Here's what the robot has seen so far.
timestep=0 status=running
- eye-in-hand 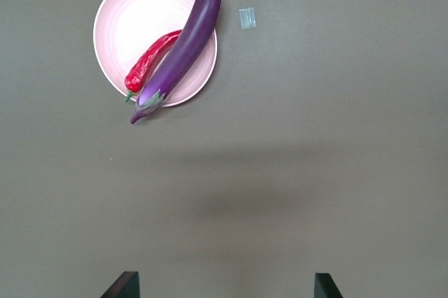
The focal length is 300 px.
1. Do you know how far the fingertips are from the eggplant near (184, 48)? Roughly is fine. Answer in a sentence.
From the fingertips, the distance to the eggplant near (184, 48) comes to 38 cm.
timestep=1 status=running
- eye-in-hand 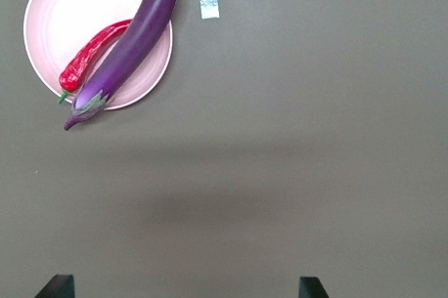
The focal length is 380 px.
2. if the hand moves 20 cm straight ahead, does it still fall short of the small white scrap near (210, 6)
yes
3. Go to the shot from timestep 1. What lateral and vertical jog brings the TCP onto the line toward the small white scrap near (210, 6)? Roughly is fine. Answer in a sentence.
To aim the arm at the small white scrap near (210, 6), jog it 1 cm right and 22 cm up.
